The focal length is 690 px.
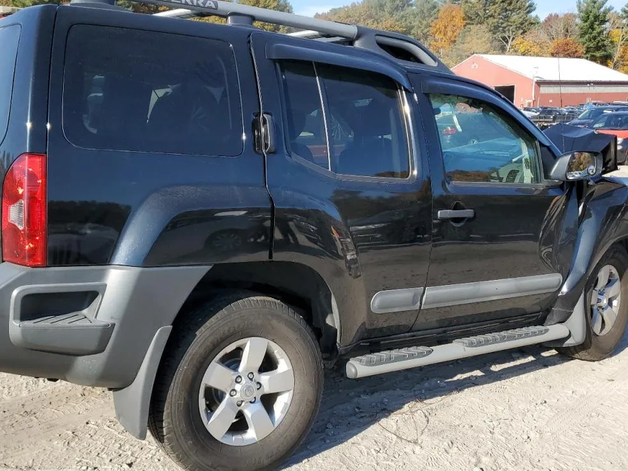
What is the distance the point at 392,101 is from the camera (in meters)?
3.84

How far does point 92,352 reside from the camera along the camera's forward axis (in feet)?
9.01

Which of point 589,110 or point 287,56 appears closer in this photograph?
point 287,56

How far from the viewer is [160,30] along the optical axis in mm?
3032

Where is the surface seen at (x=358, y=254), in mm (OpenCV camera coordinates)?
(223, 96, 3479)

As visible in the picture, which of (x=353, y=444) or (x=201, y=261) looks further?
(x=353, y=444)

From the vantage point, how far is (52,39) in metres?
2.76

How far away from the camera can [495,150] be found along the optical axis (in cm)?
437

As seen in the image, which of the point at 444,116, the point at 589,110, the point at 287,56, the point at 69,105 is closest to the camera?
the point at 69,105

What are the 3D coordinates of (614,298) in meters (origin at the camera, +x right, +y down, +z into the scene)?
(2.26, 0.48, 5.32)

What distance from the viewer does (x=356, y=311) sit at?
3531mm

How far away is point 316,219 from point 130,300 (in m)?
0.97

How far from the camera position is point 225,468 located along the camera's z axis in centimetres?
313

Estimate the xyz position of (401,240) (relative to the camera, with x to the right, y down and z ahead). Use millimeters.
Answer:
(461, 30, 3672)

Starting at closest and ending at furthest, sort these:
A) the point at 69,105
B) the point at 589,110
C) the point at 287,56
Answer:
the point at 69,105
the point at 287,56
the point at 589,110

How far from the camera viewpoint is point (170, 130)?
2.97m

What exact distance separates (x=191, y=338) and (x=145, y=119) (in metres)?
0.96

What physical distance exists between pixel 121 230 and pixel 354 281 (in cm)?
124

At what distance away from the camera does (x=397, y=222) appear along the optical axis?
12.0 feet

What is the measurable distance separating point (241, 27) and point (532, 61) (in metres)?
68.1

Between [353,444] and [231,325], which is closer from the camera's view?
[231,325]

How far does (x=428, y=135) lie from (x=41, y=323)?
229 centimetres

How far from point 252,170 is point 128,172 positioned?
0.59 metres
